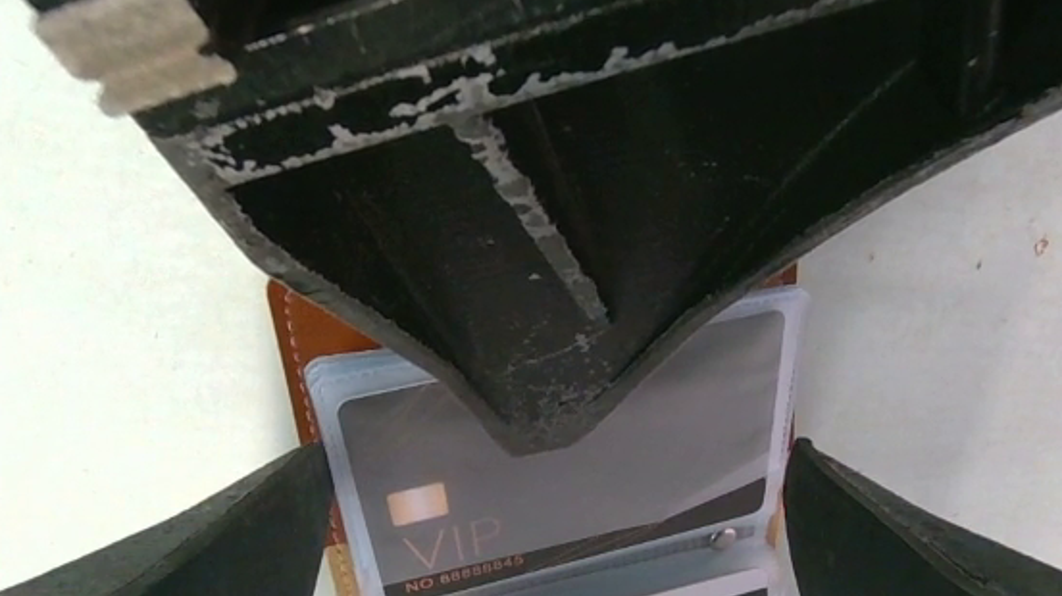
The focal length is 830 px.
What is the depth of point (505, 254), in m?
0.092
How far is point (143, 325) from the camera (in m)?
0.147
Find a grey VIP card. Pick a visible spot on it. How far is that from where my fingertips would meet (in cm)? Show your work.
Where the fingertips would meet: pixel (554, 463), depth ≈ 14.9 cm
Grey VIP card: pixel (480, 514), depth ≈ 16.3 cm
Ahead = object depth − fingertip depth = 16.3 − 14.9 = 1.4 cm
Right of the fingertips ≈ -1.5 cm
Down from the fingertips ≈ 1.1 cm
Total distance = √(ahead² + right² + down²) = √(1.4² + (-1.5)² + 1.1²) = 2.3 cm
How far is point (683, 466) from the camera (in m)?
0.172
